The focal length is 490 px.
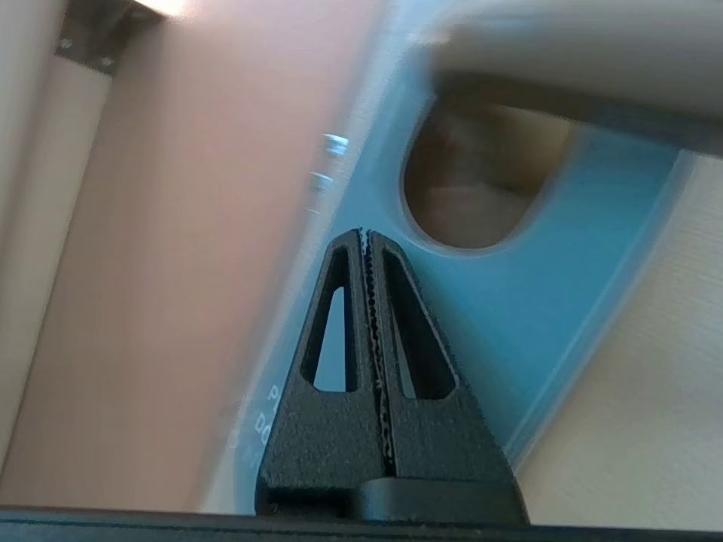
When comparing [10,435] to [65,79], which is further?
[10,435]

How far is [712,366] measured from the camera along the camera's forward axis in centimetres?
11.5

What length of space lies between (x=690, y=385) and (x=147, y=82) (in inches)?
14.99

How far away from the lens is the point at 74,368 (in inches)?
15.80

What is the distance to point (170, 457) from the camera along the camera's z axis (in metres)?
0.306

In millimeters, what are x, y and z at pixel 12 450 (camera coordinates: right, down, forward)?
(-367, 189, 473)

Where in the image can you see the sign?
[510, 309]

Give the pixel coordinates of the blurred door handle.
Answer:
(585, 45)

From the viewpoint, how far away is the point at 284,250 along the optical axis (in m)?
0.251

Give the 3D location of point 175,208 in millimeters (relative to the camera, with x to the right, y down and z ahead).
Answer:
(-127, -43, 320)

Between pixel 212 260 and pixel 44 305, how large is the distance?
0.866 feet

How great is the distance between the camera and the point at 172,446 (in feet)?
1.004

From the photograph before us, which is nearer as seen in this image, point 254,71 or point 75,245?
point 254,71

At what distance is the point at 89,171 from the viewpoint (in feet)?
1.350

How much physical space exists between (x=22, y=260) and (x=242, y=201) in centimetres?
25.9

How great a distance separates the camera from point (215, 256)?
0.953 feet

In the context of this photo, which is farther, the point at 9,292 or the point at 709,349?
the point at 9,292

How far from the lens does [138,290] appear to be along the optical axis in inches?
13.56

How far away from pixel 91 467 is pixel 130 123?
0.920ft
